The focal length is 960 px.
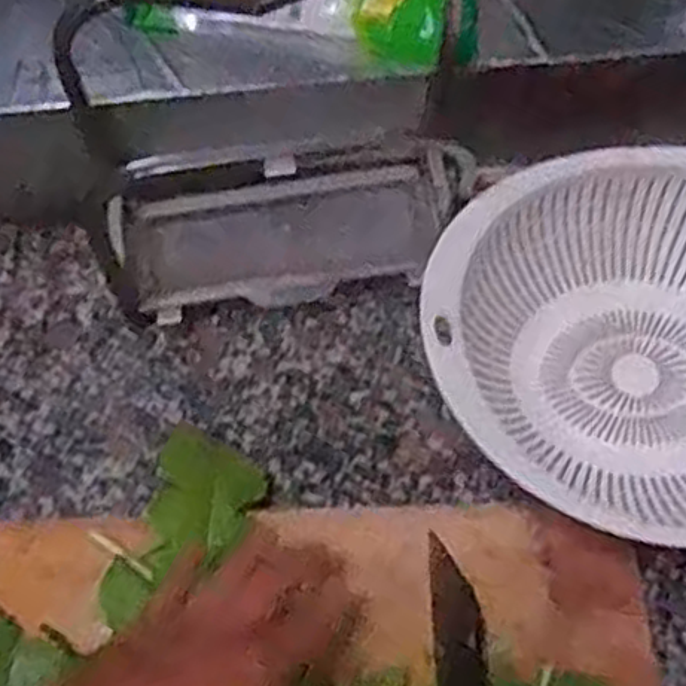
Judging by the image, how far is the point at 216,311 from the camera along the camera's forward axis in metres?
0.640

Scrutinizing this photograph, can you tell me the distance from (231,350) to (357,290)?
93mm

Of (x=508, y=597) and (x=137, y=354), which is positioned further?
(x=137, y=354)

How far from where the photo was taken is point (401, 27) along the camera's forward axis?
0.561 metres

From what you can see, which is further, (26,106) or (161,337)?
(161,337)

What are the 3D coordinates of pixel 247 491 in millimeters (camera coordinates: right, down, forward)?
(-55, 85, 555)

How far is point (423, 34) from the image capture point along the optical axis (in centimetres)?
56.2

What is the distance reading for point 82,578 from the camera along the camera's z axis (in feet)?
1.822

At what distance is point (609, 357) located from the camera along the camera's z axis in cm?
61.5

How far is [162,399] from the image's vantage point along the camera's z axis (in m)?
0.614

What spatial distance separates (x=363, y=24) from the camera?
562 mm

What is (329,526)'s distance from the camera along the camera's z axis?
56.5cm

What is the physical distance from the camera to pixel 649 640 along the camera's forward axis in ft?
1.795

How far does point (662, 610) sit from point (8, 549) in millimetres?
377

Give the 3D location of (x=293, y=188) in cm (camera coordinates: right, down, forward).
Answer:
(-3.3, -10.5, 64.7)

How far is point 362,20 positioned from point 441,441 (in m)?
0.262

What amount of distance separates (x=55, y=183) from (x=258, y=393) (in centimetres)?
20.6

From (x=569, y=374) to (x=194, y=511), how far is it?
247 mm

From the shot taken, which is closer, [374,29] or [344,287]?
[374,29]

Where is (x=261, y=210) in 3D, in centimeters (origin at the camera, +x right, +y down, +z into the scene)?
(-5.5, -9.0, 64.4)

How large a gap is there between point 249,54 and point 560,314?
254mm
